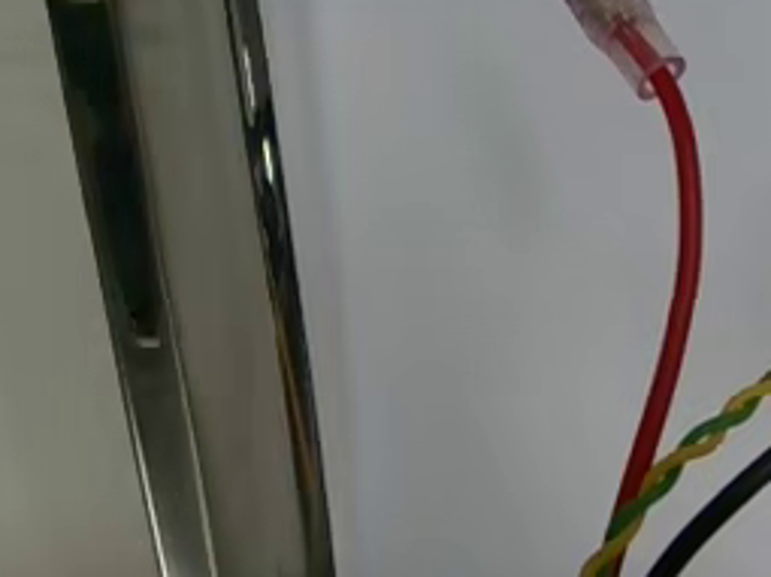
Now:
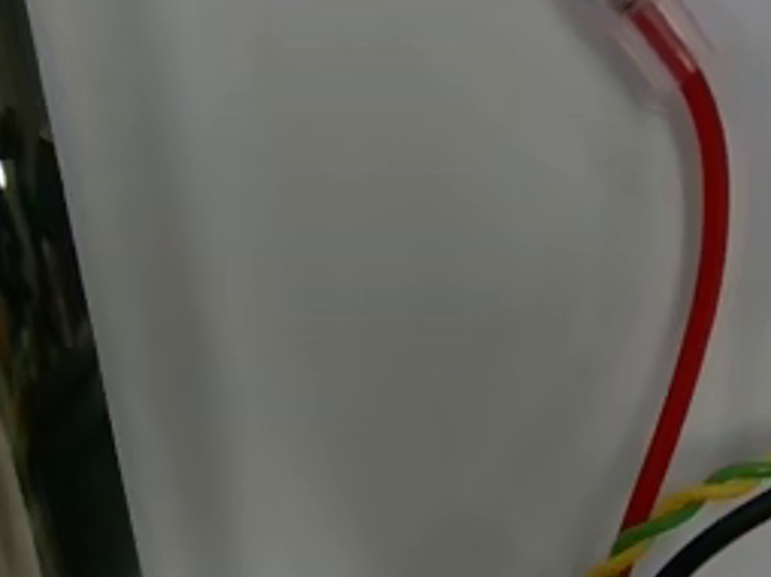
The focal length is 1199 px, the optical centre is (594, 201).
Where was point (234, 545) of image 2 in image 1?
[327, 138]
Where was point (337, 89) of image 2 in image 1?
out of view
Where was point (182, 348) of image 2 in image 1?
[305, 34]
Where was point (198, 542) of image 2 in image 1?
[310, 138]
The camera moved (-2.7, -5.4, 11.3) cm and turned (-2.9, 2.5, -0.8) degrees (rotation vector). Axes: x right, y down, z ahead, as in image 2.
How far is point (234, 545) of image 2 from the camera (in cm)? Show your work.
Match in image 1: (327, 138)
Lens distortion: small
With the camera's turn undone = (327, 138) rotated by (2.9, -2.5, 0.8) degrees = (272, 72)
Disparity in y = 72 − 545 = -473 px
Pixels from centre = 72 − 201 = -129 px
Depth = (focal length × move down − pixels from centre × move ahead) ÷ disparity = (1199 × (-5.4) − (-129) × 11.3) ÷ (-473) = (-6474.6 − (-1457.7)) ÷ (-473) = -5016.9 ÷ (-473) = 10.6 cm
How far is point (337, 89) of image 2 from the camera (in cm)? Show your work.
Match in image 1: out of view, so can't triangulate
Estimated depth ≈ 9.1 cm
